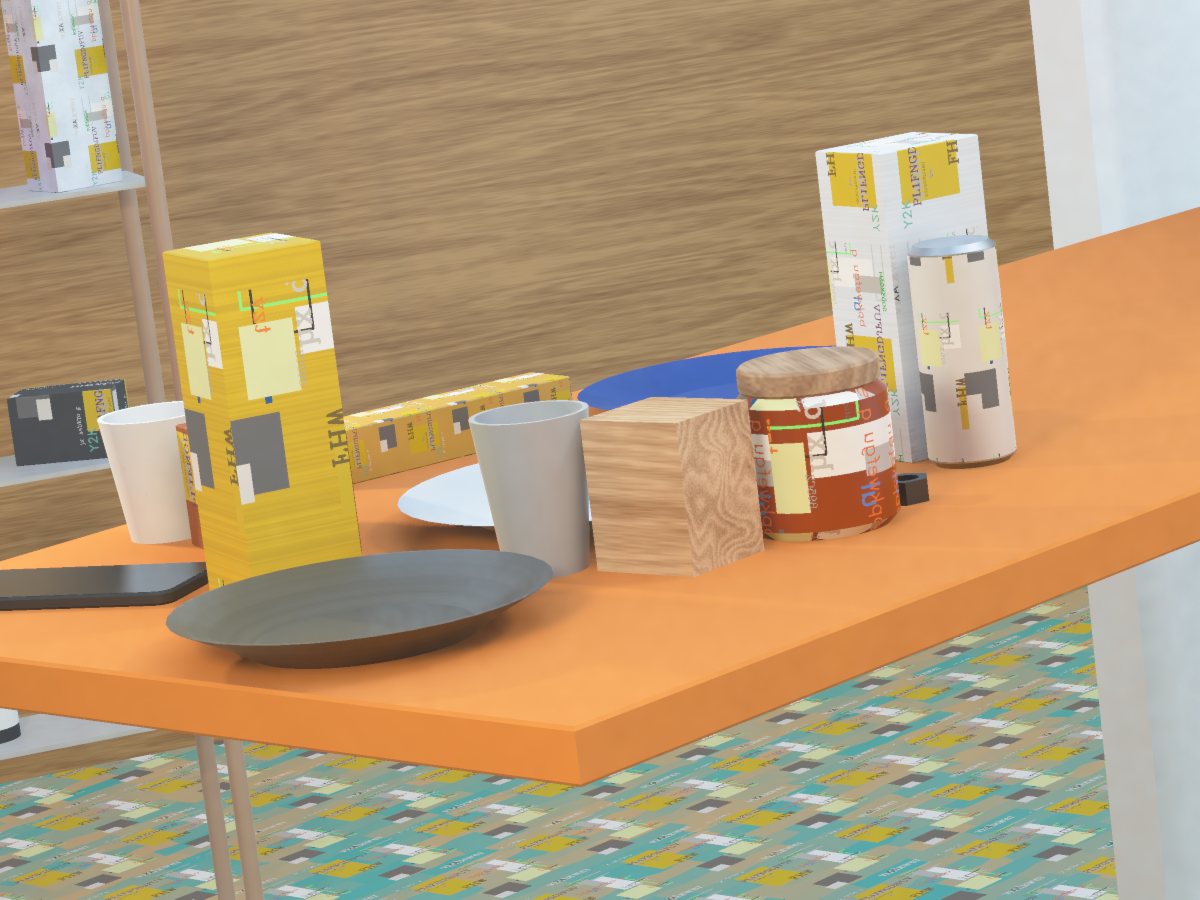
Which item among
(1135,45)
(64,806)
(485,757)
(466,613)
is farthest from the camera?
(64,806)

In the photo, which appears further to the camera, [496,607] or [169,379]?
[169,379]

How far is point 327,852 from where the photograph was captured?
16.118 feet

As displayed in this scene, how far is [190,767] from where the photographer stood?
5.407m

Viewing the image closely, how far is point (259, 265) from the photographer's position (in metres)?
2.200

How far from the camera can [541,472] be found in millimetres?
2206

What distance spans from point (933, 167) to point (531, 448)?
36.0cm

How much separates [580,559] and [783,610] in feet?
0.612

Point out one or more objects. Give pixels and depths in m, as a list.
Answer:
- plate [360,607]: 2.189 m
- can [961,351]: 2.370 m

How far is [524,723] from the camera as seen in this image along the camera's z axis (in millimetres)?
1915

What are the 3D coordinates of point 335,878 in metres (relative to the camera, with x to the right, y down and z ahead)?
(-0.317, 0.514, 4.796)

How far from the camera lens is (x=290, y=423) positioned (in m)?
2.218

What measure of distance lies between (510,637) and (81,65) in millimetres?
2313

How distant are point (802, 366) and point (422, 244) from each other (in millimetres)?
3323

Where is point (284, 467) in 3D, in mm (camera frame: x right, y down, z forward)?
(-175, 10, 2220)

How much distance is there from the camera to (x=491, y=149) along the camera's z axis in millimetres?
5545

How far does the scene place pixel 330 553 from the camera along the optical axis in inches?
88.11

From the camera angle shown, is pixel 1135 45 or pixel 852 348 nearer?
pixel 852 348
